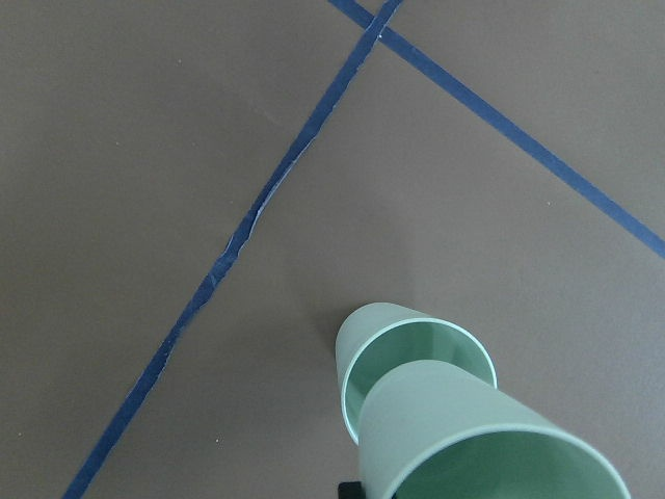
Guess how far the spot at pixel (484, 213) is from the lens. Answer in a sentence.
As far as I can tell, the spot at pixel (484, 213) is 31.1 cm from the camera.
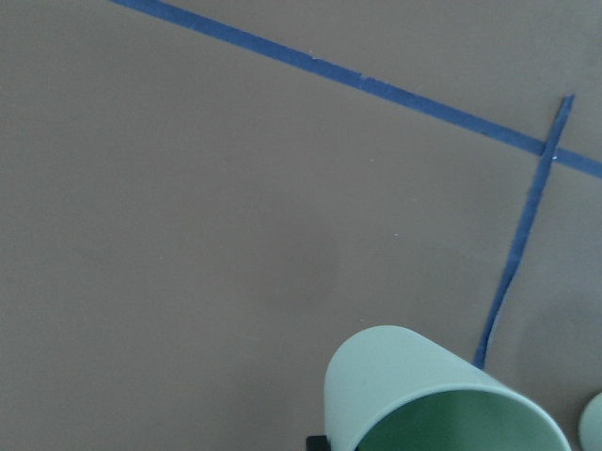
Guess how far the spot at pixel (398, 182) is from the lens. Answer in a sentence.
As far as I can tell, the spot at pixel (398, 182) is 28.2 cm from the camera.
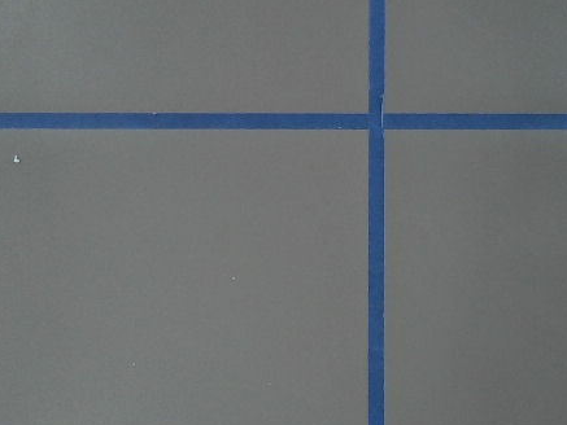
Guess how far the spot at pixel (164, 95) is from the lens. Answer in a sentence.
As far as I can tell, the spot at pixel (164, 95) is 38.4 cm from the camera.
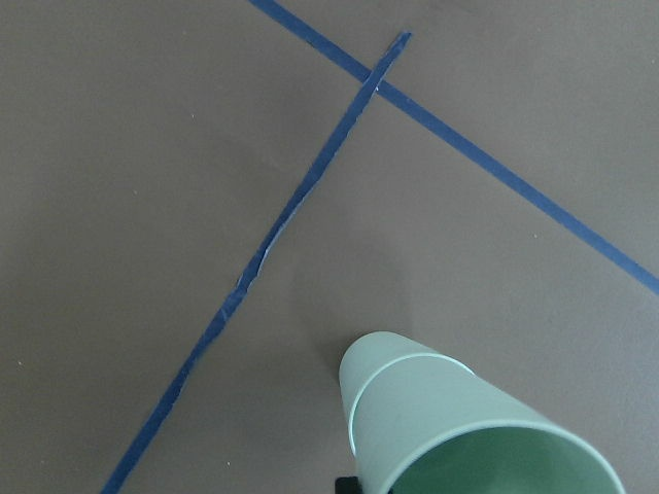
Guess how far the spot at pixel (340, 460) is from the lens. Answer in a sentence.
As far as I can tell, the spot at pixel (340, 460) is 33.2 cm from the camera.
